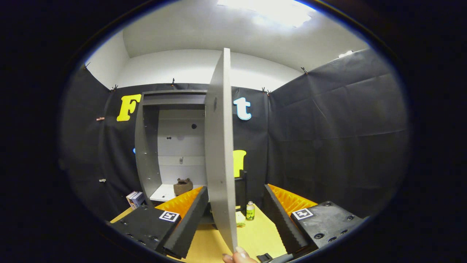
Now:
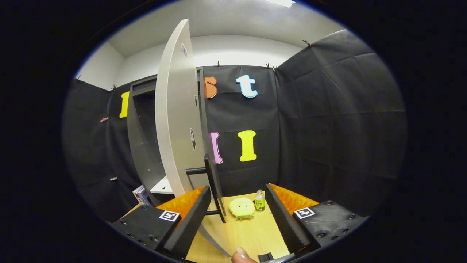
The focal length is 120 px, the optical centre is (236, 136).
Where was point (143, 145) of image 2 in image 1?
[146, 155]
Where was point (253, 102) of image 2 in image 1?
[246, 124]
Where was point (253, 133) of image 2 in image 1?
[244, 152]
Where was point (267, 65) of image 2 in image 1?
[263, 88]
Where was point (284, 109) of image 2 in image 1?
[273, 132]
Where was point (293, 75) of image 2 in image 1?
[286, 101]
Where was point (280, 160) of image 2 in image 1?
[267, 178]
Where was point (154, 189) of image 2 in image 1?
[153, 196]
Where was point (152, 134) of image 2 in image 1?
[153, 144]
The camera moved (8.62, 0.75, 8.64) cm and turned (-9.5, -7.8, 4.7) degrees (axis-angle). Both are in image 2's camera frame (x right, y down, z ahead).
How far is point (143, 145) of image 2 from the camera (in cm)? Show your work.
Match in image 1: (146, 155)
Lens distortion: too large to triangulate
Depth by eye ≈ 51.2 cm
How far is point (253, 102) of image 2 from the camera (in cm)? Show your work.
Match in image 1: (246, 124)
Lens distortion: too large to triangulate
Depth by eye ≈ 104.5 cm
